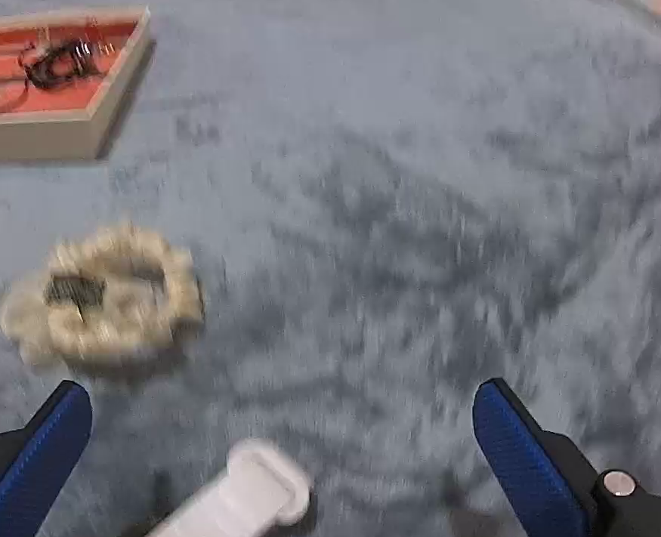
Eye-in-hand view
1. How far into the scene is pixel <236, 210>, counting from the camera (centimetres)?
24.9 centimetres.
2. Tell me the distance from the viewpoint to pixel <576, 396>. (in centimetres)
20.0 centimetres.
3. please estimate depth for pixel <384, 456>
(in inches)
6.9 inches.
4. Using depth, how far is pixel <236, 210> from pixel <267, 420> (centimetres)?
11.9 centimetres.
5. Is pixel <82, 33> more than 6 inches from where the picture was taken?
Yes.
